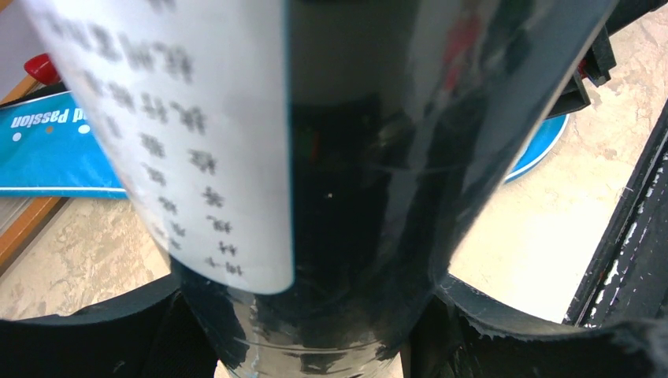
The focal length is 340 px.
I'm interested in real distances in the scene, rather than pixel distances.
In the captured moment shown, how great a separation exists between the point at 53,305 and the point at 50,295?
0.012m

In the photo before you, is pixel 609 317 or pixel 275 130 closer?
pixel 275 130

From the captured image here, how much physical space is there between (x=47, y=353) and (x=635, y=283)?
0.379 metres

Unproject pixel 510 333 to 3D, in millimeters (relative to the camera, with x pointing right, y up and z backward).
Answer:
(31, -26, -61)

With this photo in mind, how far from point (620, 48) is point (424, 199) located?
0.459m

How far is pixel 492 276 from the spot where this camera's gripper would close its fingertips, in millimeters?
220

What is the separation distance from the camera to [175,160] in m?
0.048

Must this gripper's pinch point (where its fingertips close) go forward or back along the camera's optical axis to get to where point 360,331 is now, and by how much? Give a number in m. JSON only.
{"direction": "back", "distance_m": 0.073}

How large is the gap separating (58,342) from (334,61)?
2.24 inches

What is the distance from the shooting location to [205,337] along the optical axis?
0.106m

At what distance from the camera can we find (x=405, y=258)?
0.062 m

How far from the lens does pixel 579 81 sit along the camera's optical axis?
0.832 feet

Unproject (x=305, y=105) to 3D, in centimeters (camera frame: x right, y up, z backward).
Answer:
(-0.4, 1.0, -4.1)

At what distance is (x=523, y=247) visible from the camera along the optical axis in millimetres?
309

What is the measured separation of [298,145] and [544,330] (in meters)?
0.057

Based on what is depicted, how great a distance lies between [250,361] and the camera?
0.088 metres

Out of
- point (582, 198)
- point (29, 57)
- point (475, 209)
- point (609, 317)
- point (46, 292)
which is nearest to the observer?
point (475, 209)

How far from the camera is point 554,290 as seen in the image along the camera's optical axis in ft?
0.963

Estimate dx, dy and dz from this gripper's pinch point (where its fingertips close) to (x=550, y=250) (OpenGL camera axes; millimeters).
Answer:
(200, -28, -157)

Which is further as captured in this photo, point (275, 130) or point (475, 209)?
point (475, 209)

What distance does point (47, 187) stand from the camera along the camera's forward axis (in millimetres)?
363

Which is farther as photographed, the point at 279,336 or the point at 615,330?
the point at 279,336

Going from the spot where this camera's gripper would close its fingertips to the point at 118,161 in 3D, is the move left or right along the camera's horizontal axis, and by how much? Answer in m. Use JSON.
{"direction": "left", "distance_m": 0.029}

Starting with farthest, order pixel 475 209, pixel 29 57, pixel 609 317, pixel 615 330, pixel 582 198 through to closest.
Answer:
pixel 29 57
pixel 582 198
pixel 609 317
pixel 475 209
pixel 615 330

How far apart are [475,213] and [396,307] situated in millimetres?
27

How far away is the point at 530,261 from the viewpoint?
0.999 ft

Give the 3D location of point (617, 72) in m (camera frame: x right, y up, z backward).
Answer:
(0.298, 0.128, -0.357)
